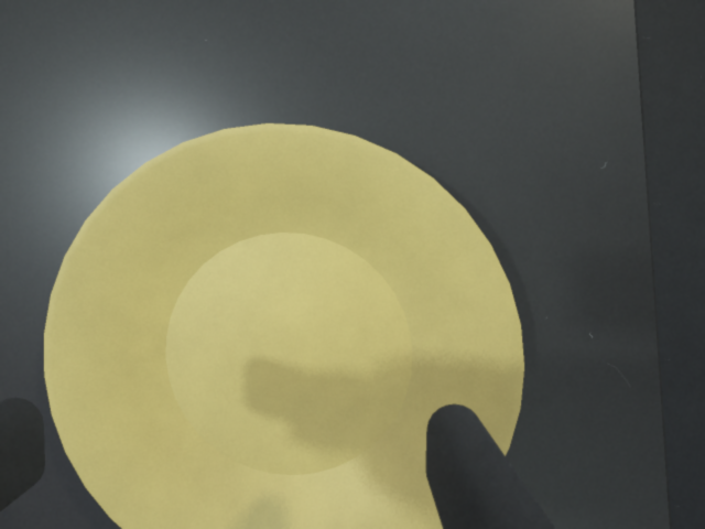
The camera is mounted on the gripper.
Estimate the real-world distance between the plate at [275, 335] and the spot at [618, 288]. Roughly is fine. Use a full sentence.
A straight line from the plate at [275, 335] to the spot at [618, 288] would be 6 inches long.
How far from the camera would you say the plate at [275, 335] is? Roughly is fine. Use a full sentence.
From the look of it, the plate at [275, 335] is 8 inches from the camera.
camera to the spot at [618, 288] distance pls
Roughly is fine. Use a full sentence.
In this image, the depth of the spot at [618, 288] is roughly 7 inches.
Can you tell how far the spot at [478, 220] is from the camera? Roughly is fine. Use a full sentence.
The distance from the camera to the spot at [478, 220] is 7 inches.
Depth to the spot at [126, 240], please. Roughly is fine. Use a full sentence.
The distance between the camera and the spot at [126, 240] comes out to 7 inches.
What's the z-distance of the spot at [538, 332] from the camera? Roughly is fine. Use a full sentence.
The distance from the camera to the spot at [538, 332] is 8 inches.
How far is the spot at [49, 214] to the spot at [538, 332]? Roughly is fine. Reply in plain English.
Straight-line distance, the spot at [49, 214] to the spot at [538, 332]: 8 inches.
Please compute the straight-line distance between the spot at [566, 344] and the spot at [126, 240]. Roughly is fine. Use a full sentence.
Measured point to point, the spot at [566, 344] and the spot at [126, 240] are 7 inches apart.
